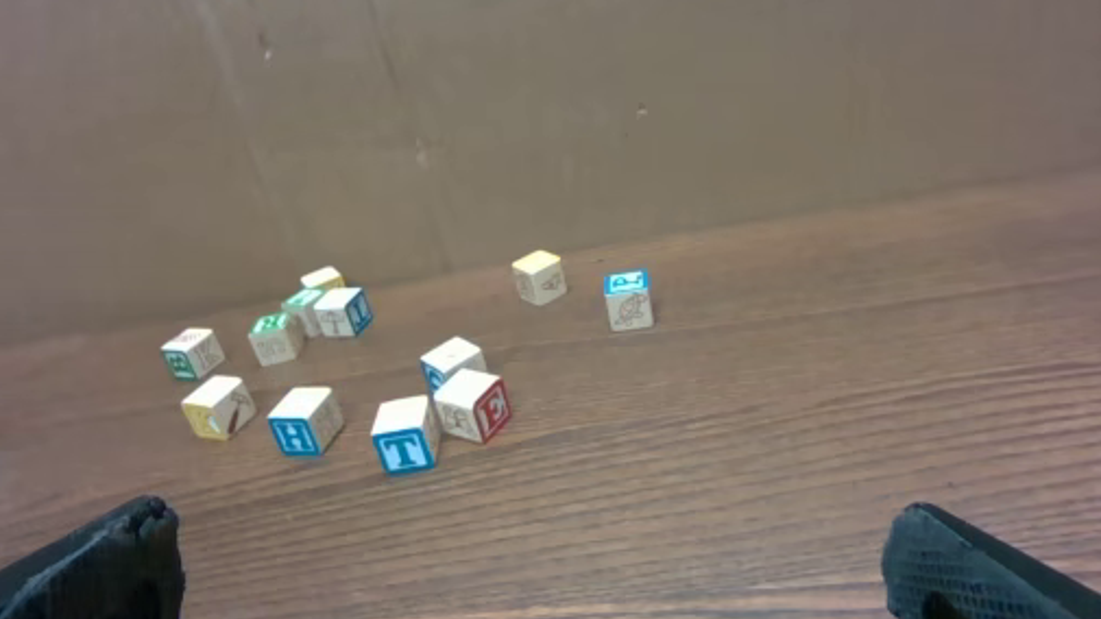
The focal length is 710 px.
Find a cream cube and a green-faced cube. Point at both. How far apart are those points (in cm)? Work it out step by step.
Cream cube: at (219, 406), depth ~ 46.9 cm
Green-faced cube: at (195, 354), depth ~ 55.7 cm
Gap in the image plane ~ 6.6 cm
Depth gap = 55.7 - 46.9 = 8.8 cm
Total distance = sqrt(gap in the image plane**2 + depth gap**2) = sqrt(6.6**2 + 8.8**2) = 11.0 cm
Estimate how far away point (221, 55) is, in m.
0.585
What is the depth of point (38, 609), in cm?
6.8
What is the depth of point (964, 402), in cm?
36.2
